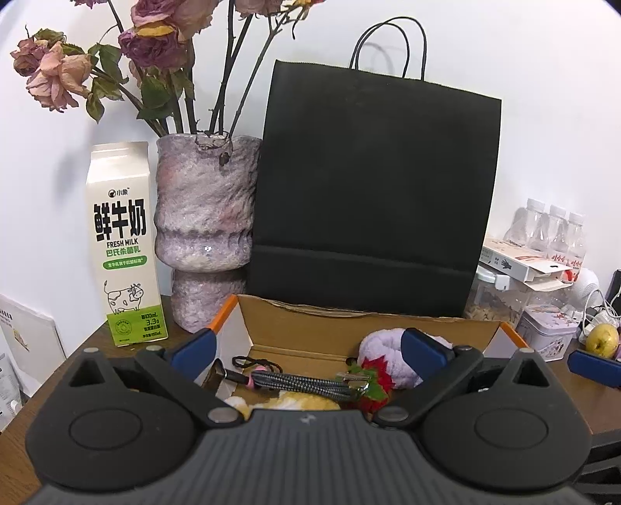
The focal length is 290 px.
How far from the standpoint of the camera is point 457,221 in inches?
10.96

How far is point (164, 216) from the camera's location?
0.922ft

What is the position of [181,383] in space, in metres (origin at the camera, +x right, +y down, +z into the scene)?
(-0.036, 0.035, 0.071)

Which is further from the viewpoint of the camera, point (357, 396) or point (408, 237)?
point (408, 237)

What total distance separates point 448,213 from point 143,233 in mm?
323

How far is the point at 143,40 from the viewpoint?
0.15 meters

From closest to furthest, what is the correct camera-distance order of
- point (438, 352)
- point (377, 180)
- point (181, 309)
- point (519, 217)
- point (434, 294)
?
point (438, 352)
point (377, 180)
point (434, 294)
point (181, 309)
point (519, 217)

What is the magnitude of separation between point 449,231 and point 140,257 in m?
0.33

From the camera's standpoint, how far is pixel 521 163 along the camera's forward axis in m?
0.36

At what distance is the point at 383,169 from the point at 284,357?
23.1cm

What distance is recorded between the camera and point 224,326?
0.27 metres

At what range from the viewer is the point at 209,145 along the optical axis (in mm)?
257

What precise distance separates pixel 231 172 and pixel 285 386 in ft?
0.69

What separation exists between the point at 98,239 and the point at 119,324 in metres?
0.10

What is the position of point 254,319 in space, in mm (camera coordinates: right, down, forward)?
(-60, 67, 315)

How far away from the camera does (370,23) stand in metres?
0.31

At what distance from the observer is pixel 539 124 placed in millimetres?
329

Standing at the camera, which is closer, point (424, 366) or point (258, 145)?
point (424, 366)

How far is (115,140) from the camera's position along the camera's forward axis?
1.221 feet

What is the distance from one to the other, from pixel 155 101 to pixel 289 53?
197 millimetres

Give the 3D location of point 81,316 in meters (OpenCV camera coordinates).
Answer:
(-0.505, 0.127, 0.488)

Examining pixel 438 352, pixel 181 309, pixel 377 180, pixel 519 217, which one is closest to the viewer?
pixel 438 352

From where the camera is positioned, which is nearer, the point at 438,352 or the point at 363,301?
the point at 438,352
